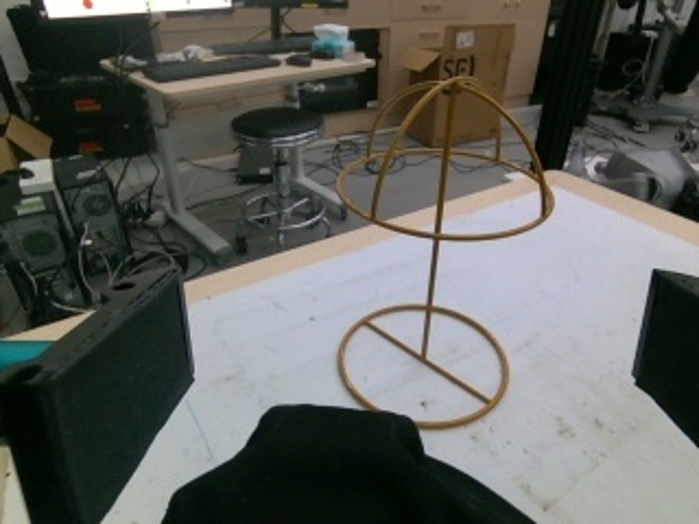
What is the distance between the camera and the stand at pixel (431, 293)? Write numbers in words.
forty centimetres

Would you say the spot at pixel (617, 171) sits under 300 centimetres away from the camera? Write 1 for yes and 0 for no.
1

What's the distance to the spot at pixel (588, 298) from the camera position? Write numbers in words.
fifty-three centimetres

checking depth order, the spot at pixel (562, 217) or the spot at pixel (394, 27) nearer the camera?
the spot at pixel (562, 217)

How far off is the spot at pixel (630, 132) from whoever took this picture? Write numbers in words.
three hundred eleven centimetres

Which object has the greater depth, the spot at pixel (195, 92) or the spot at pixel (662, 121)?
the spot at pixel (662, 121)

